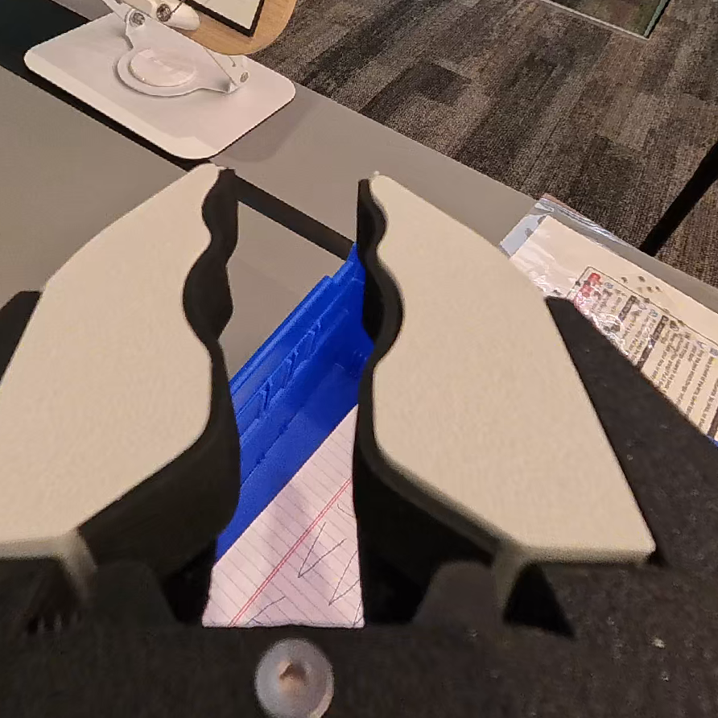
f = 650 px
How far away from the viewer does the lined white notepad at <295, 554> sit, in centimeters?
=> Relative to the camera, the lined white notepad at <295, 554> sits at a depth of 36.7 cm.
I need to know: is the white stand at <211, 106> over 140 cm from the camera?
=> Nope.
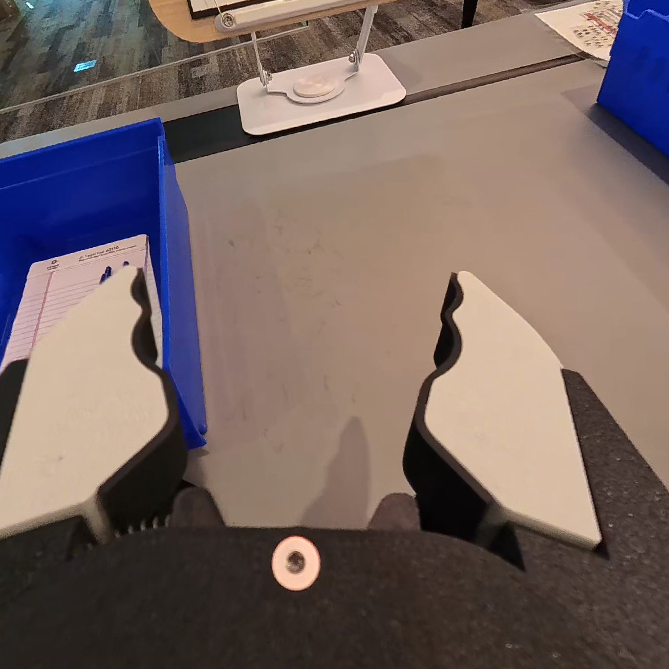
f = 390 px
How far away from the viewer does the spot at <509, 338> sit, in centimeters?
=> Relative to the camera, the spot at <509, 338> sits at a depth of 9.9 cm.
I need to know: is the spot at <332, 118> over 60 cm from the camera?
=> Nope.
